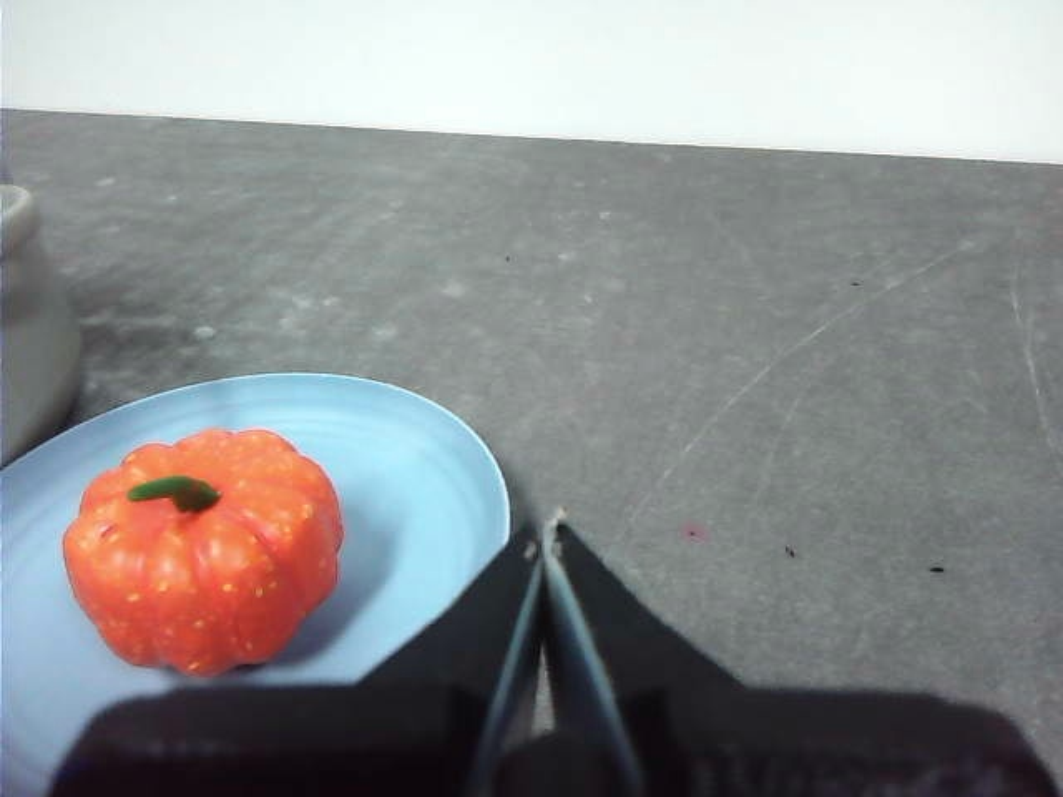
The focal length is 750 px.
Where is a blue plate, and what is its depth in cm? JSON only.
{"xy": [424, 484], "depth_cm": 31.1}
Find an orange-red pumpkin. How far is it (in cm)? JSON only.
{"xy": [201, 570], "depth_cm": 21.4}
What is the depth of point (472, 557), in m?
0.28
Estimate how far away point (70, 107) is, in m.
0.83
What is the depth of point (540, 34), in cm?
69.9
